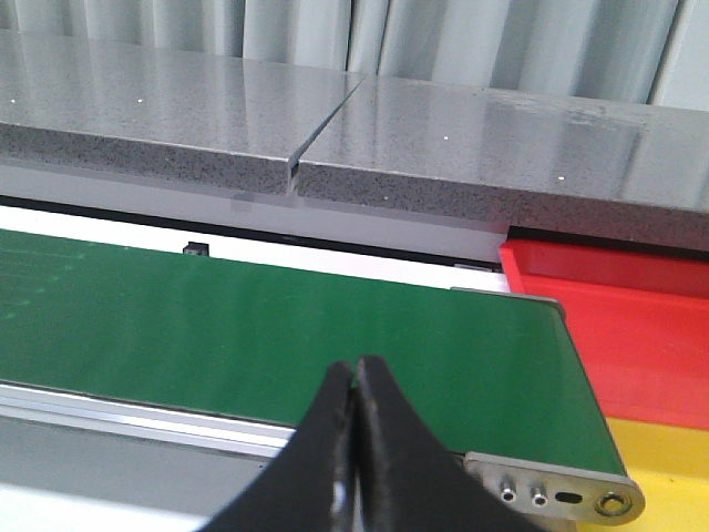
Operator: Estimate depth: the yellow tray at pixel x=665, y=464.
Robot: 33.7 centimeters
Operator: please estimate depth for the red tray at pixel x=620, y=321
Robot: 49.6 centimeters
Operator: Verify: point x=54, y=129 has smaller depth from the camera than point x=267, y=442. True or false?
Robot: False
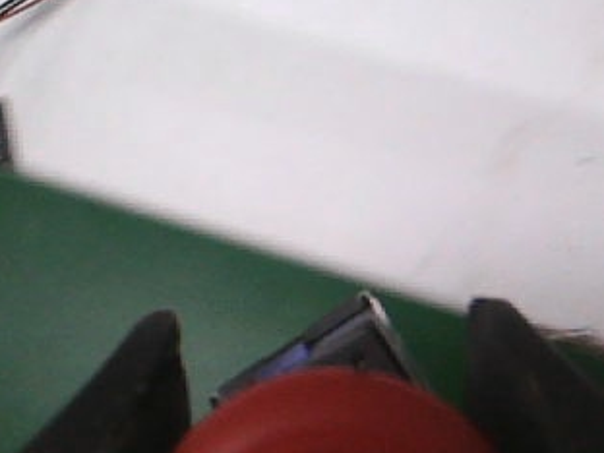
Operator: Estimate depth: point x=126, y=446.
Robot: 8.5 centimeters
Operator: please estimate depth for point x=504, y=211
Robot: 31.2 centimeters
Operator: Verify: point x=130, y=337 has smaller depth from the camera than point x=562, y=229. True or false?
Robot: True
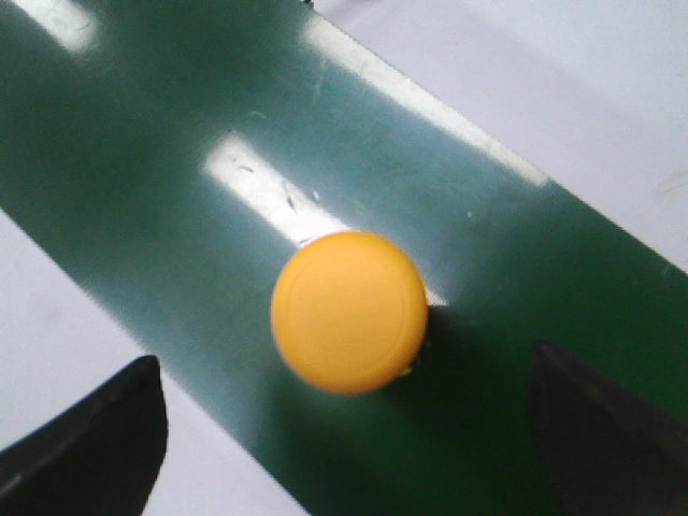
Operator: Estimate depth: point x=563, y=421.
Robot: 9.8 centimeters
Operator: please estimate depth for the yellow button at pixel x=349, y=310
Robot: 12.3 centimeters
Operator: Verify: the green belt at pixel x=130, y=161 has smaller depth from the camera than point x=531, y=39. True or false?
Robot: True
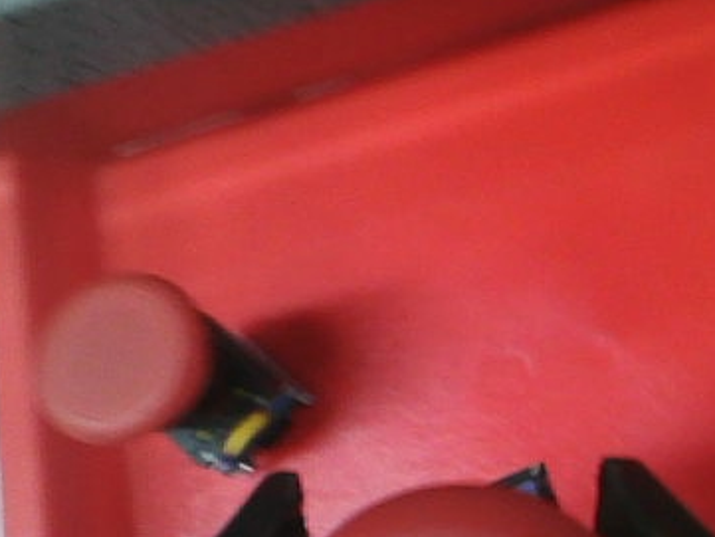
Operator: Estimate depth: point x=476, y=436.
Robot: 25.9 centimeters
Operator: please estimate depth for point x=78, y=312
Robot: 21.8 centimeters
